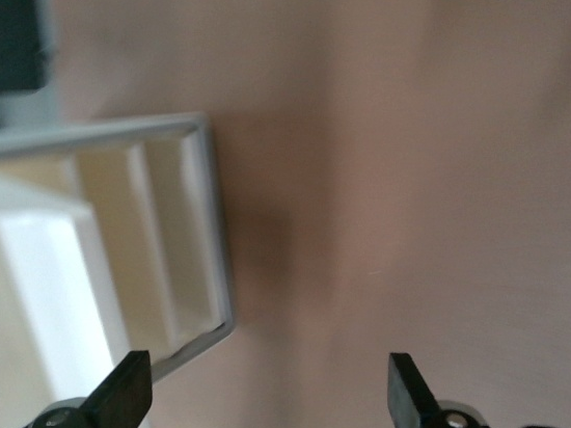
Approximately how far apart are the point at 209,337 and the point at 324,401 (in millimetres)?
164

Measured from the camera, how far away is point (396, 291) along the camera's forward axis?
1.131ft

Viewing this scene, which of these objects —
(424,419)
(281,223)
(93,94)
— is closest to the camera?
(424,419)

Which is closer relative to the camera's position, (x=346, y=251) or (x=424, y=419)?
(x=424, y=419)

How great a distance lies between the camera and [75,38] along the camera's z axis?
635 millimetres

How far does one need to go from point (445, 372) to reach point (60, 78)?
2.461 ft

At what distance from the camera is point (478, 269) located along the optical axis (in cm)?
29.0

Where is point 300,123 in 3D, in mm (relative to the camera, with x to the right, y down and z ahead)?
(14, -83, 369)

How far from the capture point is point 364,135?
0.326 m

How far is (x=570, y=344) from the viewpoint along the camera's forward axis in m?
0.259

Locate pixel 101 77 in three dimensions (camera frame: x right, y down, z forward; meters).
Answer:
(-0.276, -0.204, 0.609)

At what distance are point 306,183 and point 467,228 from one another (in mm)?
152

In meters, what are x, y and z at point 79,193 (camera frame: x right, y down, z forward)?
(-0.192, -0.019, 0.378)

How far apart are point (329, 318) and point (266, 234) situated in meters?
0.113

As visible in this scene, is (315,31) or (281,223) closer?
(315,31)

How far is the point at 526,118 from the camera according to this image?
0.803ft

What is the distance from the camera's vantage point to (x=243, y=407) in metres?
0.583

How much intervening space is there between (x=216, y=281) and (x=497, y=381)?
329mm

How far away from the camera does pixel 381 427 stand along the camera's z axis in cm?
39.9

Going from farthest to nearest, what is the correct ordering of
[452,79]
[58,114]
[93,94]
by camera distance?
1. [58,114]
2. [93,94]
3. [452,79]

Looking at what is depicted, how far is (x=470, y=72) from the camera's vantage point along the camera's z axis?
0.852ft

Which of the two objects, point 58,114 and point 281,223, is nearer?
point 281,223

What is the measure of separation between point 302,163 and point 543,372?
253 mm
